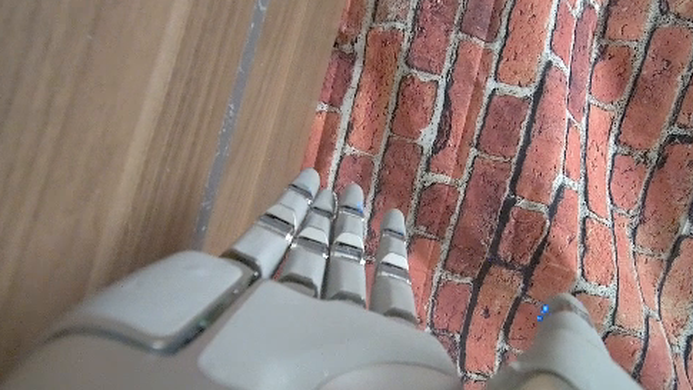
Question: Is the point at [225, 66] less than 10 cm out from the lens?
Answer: No.

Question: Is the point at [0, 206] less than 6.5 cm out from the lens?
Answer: No.

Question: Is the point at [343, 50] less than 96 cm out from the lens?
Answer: Yes.

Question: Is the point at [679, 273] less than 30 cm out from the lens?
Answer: No.

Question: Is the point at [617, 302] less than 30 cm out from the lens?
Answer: No.

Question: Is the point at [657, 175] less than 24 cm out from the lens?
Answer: No.

